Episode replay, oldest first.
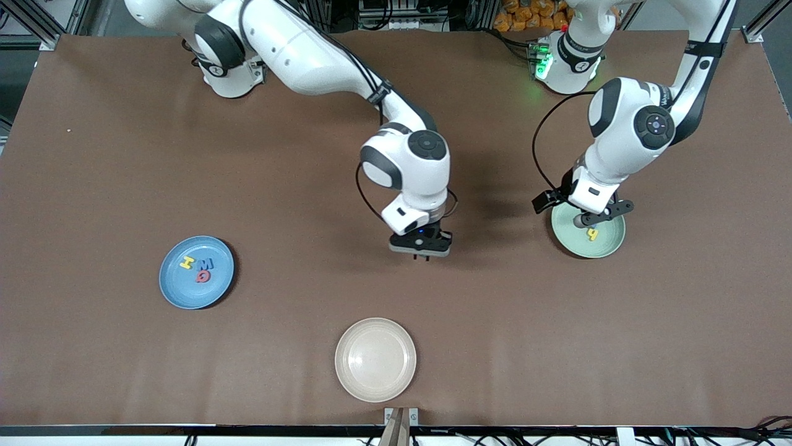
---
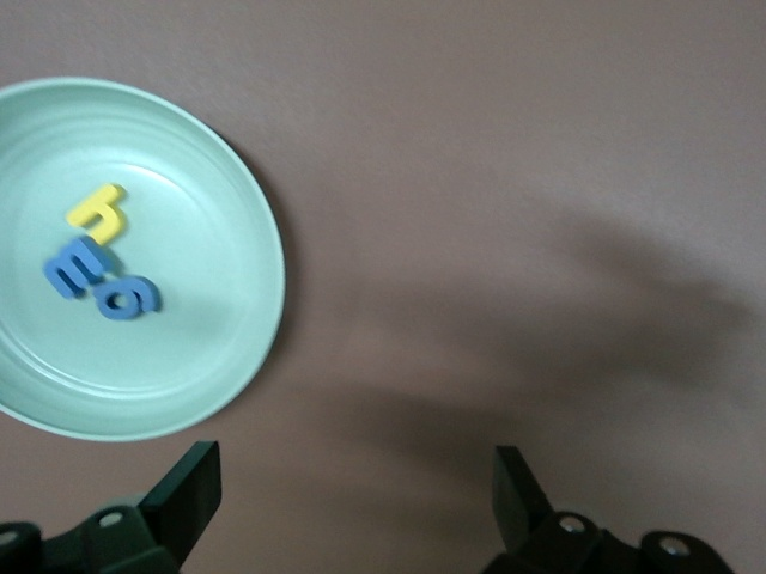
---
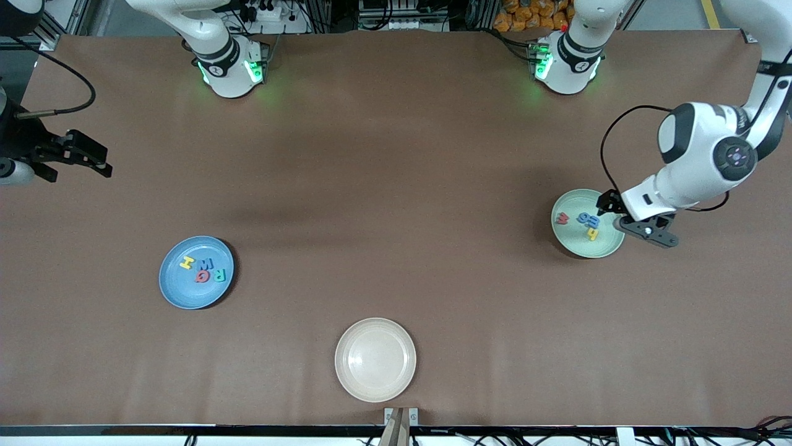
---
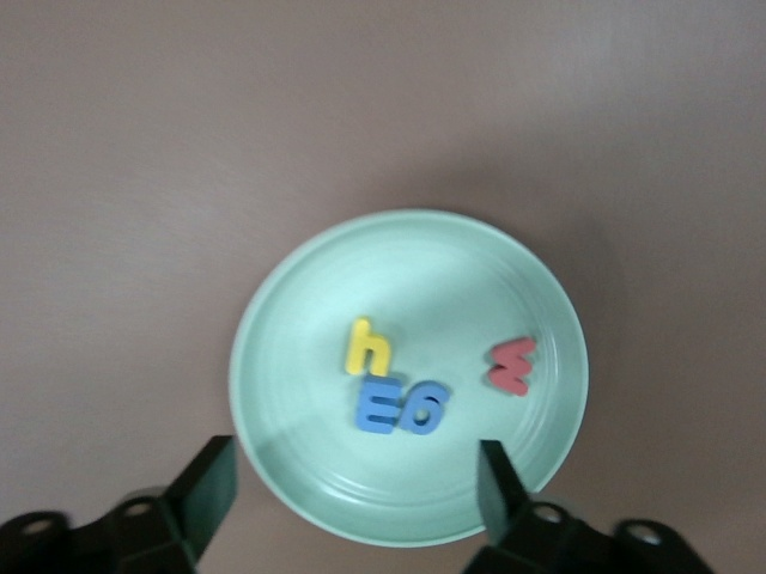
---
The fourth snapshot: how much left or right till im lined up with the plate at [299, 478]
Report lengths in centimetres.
Maybe 4.2 centimetres left.

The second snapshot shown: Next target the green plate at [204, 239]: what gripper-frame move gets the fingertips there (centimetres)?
Move the gripper 9.8 centimetres left, 8.3 centimetres up and 11.8 centimetres forward.

